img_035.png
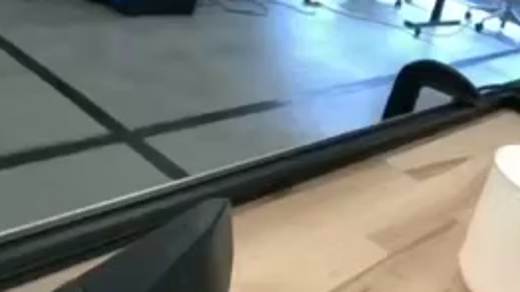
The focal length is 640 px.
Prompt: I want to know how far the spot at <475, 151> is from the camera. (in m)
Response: 0.63

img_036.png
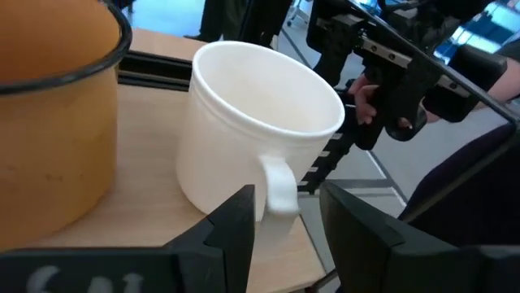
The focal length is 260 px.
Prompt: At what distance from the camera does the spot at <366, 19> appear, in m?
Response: 0.25

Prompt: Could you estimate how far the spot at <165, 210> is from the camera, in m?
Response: 0.17

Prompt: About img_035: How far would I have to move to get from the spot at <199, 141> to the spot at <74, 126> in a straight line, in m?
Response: 0.44

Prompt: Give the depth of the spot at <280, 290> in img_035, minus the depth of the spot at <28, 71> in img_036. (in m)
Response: 0.23

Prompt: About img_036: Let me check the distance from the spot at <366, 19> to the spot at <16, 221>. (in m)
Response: 0.29

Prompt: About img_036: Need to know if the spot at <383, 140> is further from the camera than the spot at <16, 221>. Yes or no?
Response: Yes.

